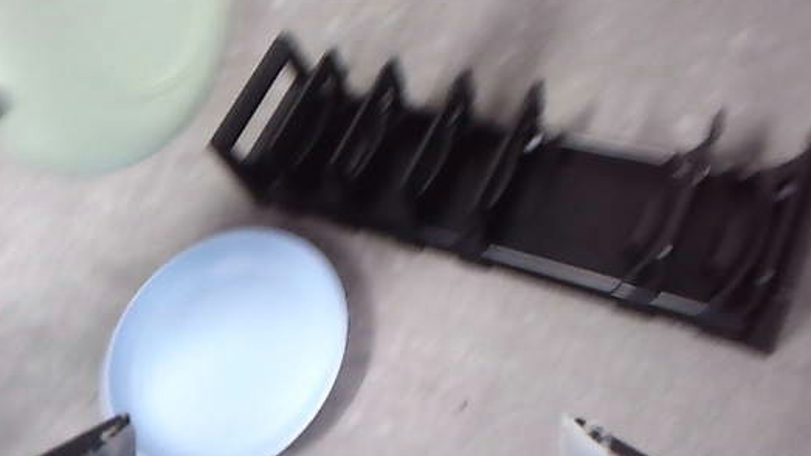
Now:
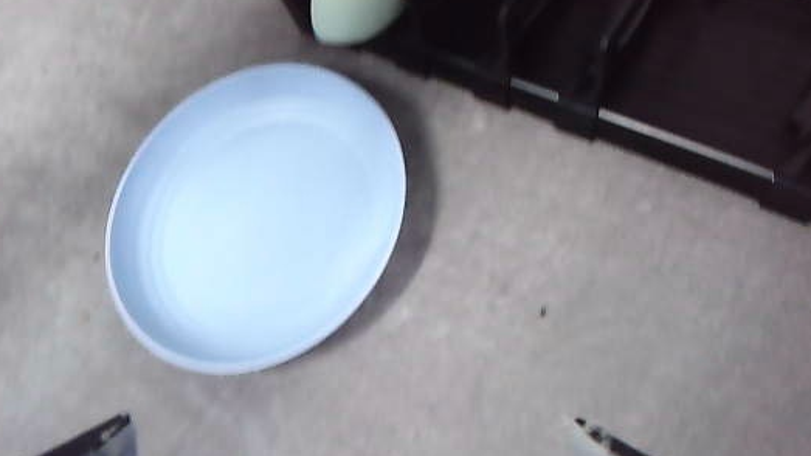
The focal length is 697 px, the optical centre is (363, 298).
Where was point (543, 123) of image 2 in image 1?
[449, 258]
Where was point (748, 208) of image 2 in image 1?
[605, 313]
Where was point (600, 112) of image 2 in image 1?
[490, 247]
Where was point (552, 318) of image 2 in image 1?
[471, 410]
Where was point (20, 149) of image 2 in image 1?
[24, 314]
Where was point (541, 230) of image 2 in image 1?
[456, 341]
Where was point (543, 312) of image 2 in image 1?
[464, 406]
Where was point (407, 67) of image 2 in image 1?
[341, 224]
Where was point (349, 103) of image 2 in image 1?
[298, 255]
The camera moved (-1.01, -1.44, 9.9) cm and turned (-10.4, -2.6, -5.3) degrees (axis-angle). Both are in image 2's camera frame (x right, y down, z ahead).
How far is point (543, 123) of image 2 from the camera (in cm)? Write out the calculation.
Match in image 1: (449, 258)
Lens distortion: small
With the camera's turn undone = (449, 258) rotated by (10.4, 2.6, 5.3) degrees = (494, 138)
Shift in x = 494 - 543 = -49 px
Pixels from centre = 494 - 363 = 131 px
Depth = (focal length · move right - pixels from centre · move ahead) / shift = (697 · (-1.01) - 131 · 9.9) / (-49) = (-703.97 - 1296.9) / (-49) = -2000.87 / (-49) = 40.8 cm
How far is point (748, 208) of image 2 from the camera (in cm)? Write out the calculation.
Match in image 1: (605, 313)
Lens distortion: small
With the camera's turn undone = (605, 313) rotated by (10.4, 2.6, 5.3) degrees = (647, 209)
Shift in x = 647 - 748 = -101 px
Pixels from centre = 647 - 363 = 284 px
Depth = (focal length · move right - pixels from centre · move ahead) / shift = (697 · (-1.01) - 284 · 9.9) / (-101) = (-703.97 - 2811.6) / (-101) = -3515.57 / (-101) = 34.8 cm
